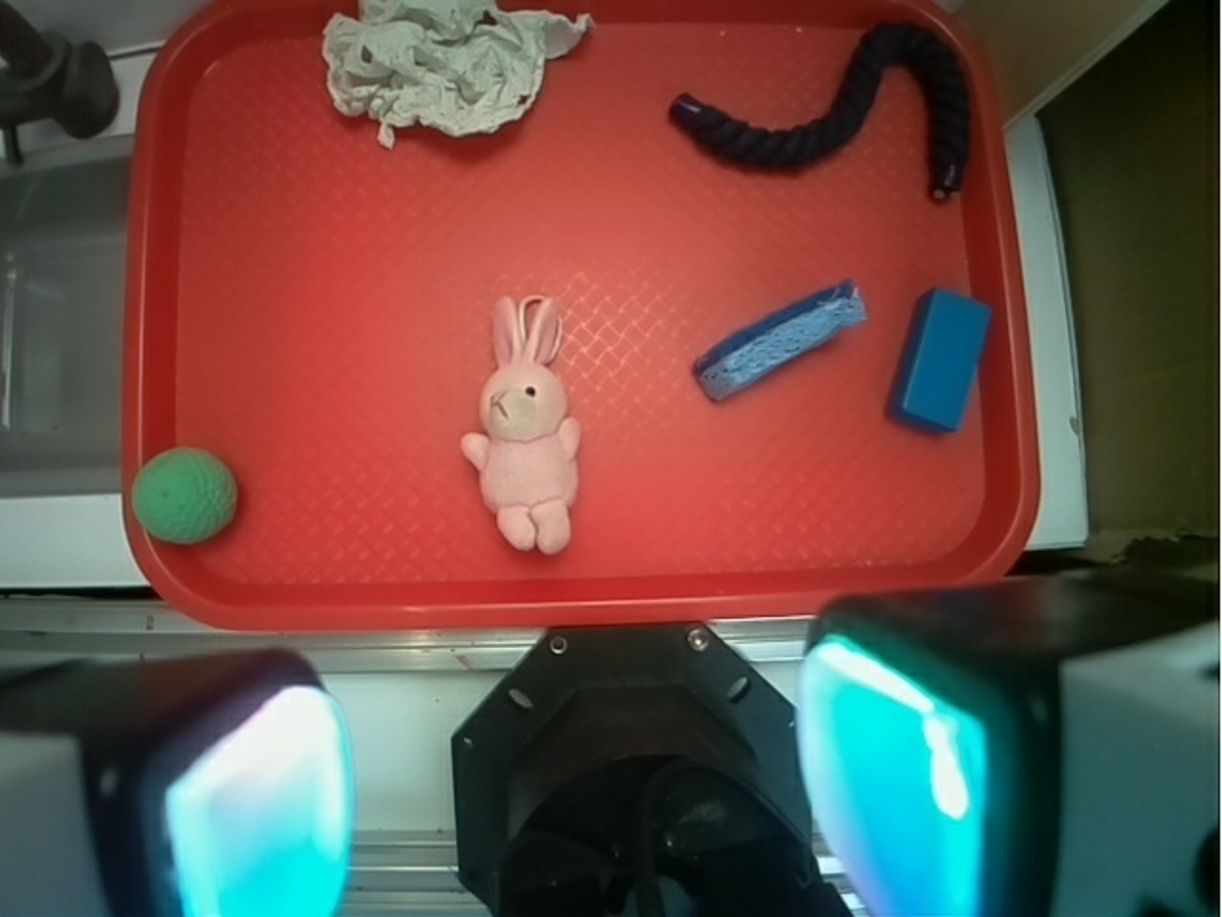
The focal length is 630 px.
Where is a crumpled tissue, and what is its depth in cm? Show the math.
Pixel: (443, 58)
Opposite edges: (327, 74), (543, 74)
Apparent span = 543 - 327 = 216 px
Actual span ≈ 9.7 cm
Depth = focal length × actual span / apparent span = 630 × 9.7 / 216 = 28.3 cm
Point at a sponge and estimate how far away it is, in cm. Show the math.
Pixel: (778, 342)
Opposite edges: (702, 383), (859, 292)
Apparent span = √((859 - 702)² + (383 - 292)²) = 181 px
Actual span ≈ 7.4 cm
Depth = focal length × actual span / apparent span = 630 × 7.4 / 181 = 25.8 cm
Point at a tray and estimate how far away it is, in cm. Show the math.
Pixel: (191, 285)
Opposite edges: (126, 315), (1022, 315)
Apparent span = 1022 - 126 = 896 px
Actual span ≈ 40.4 cm
Depth = focal length × actual span / apparent span = 630 × 40.4 / 896 = 28.4 cm
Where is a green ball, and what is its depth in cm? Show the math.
Pixel: (184, 493)
Opposite edges: (132, 496), (237, 496)
Apparent span = 237 - 132 = 105 px
Actual span ≈ 4.1 cm
Depth = focal length × actual span / apparent span = 630 × 4.1 / 105 = 24.6 cm
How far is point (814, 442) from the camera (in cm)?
28.4
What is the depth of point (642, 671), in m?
0.259
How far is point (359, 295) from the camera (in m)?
0.283
